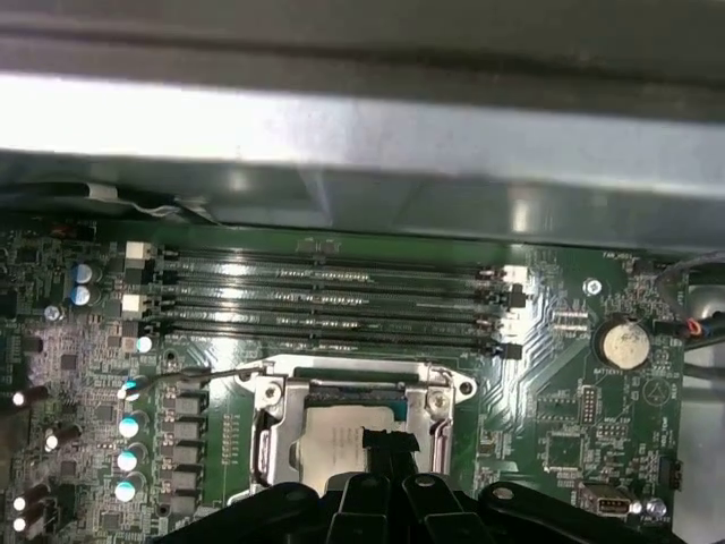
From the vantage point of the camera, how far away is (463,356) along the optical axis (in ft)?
0.636

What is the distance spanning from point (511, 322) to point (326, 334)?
75mm

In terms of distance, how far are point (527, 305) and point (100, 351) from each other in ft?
0.606

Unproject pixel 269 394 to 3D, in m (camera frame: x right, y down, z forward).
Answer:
(-0.038, 0.049, 0.188)

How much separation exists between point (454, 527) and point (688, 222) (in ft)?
0.336

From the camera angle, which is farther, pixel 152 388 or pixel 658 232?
pixel 152 388

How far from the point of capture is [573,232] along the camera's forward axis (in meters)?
0.160

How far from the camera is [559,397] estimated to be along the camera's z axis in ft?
0.640

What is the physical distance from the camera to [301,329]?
19.1 cm

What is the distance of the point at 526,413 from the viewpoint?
195mm

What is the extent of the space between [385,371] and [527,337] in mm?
63

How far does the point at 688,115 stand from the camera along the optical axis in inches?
1.68

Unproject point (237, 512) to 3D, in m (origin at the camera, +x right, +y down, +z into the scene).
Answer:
(-0.027, 0.051, 0.097)

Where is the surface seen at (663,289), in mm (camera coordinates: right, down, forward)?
(132, 5, 194)

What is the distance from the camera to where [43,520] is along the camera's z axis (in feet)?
0.589

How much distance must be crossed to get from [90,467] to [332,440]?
0.348 ft

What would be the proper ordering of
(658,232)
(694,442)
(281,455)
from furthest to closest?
(694,442) → (281,455) → (658,232)

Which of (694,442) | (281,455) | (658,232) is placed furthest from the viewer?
(694,442)

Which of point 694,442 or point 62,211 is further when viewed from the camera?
point 694,442

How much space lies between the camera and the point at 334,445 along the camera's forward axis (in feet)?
0.604

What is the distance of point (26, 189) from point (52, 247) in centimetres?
6.9

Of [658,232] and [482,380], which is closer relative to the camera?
[658,232]

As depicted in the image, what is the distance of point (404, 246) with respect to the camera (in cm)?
19.1
